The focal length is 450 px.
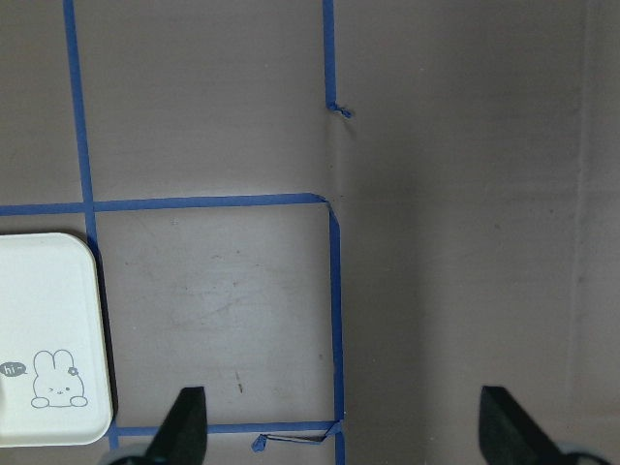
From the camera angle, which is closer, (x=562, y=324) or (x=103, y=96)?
(x=103, y=96)

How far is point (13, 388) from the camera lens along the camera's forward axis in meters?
0.466

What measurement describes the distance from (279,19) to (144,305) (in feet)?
1.006

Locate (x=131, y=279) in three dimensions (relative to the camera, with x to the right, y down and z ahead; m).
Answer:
(-0.182, 0.045, 0.451)

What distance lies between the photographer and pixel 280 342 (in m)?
0.460

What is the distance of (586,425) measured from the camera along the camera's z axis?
18.58 inches

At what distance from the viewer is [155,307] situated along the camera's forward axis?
45.5 centimetres

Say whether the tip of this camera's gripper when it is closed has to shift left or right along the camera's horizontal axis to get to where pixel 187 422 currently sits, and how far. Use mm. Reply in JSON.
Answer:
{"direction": "left", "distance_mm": 47}

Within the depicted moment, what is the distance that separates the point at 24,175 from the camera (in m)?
0.436

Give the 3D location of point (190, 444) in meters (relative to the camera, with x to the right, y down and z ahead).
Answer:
(-0.034, 0.058, 0.124)

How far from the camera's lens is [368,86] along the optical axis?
1.387ft

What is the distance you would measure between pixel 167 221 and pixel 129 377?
0.556ft

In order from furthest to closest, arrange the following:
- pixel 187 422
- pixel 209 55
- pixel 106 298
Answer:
pixel 106 298
pixel 209 55
pixel 187 422

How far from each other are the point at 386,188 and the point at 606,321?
0.867 feet

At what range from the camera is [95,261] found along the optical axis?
1.453ft

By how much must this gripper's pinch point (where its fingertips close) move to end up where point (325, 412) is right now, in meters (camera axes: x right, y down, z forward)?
(0.002, 0.129, 0.310)

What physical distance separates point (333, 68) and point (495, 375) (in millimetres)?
348

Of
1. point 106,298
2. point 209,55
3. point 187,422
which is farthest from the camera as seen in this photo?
point 106,298

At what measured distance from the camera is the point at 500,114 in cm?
42.6

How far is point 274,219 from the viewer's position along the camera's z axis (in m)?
0.441

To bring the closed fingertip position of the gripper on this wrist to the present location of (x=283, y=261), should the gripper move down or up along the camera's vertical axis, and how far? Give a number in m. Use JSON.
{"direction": "up", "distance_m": 0.031}

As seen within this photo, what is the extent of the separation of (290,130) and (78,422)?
37.5 centimetres

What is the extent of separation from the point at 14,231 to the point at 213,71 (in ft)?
0.831

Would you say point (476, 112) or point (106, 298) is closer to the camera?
point (476, 112)

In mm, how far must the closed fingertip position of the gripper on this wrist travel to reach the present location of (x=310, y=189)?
295

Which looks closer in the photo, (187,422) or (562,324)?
(187,422)

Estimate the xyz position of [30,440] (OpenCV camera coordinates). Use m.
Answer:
(-0.299, 0.219, 0.474)
